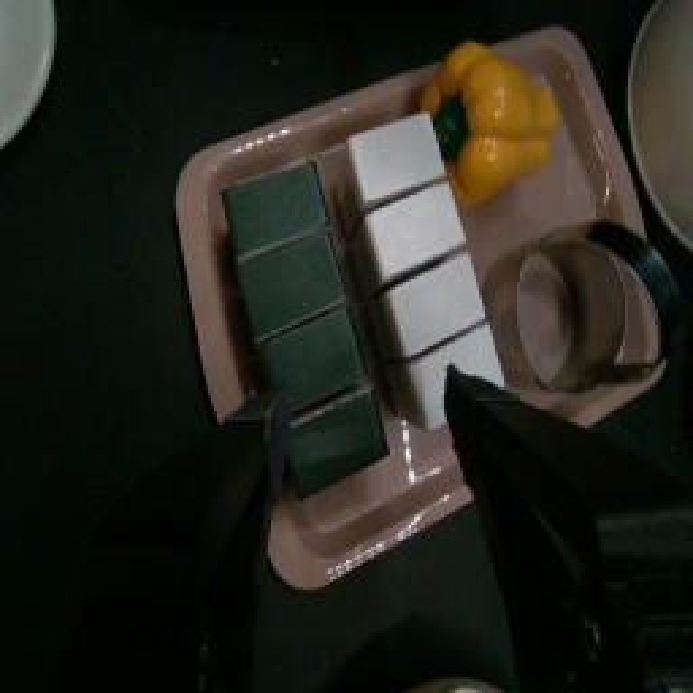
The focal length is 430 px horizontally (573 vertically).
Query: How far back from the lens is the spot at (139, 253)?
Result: roughly 20.7 centimetres
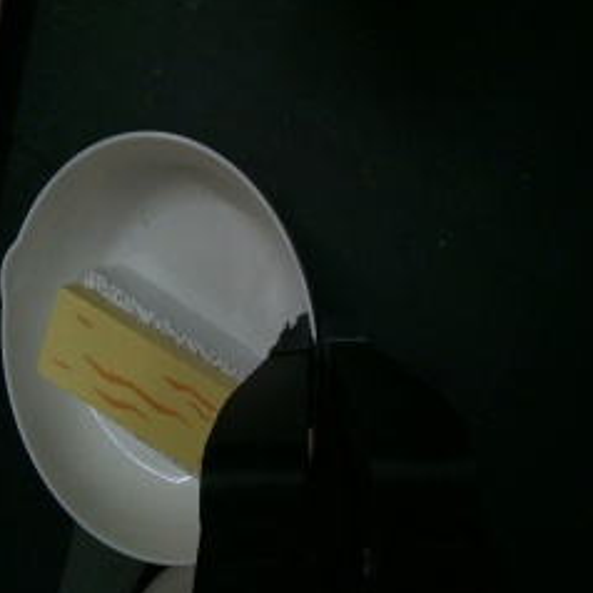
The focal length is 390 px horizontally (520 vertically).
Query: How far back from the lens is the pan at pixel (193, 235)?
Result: roughly 14.8 centimetres
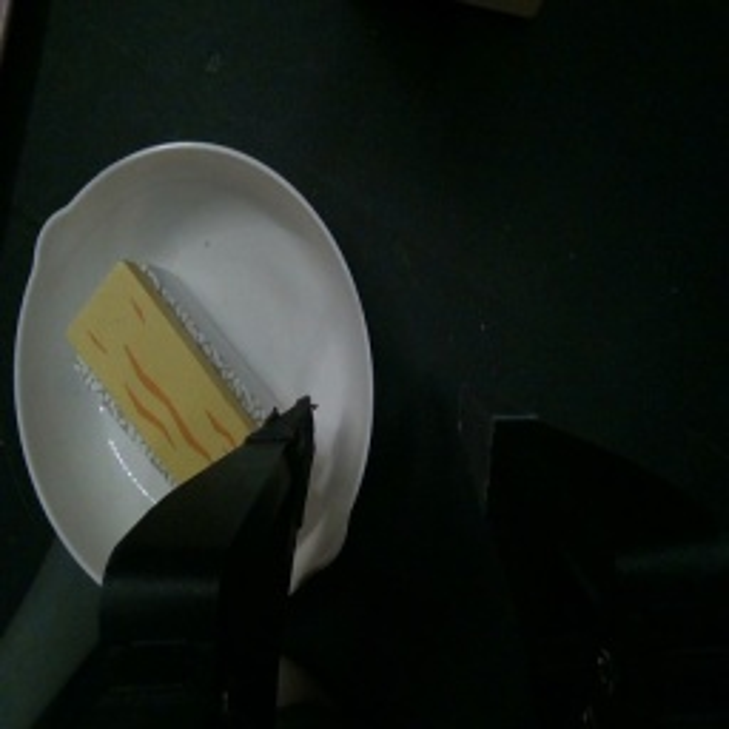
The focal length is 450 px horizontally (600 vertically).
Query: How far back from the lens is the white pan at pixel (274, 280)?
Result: roughly 15.6 centimetres
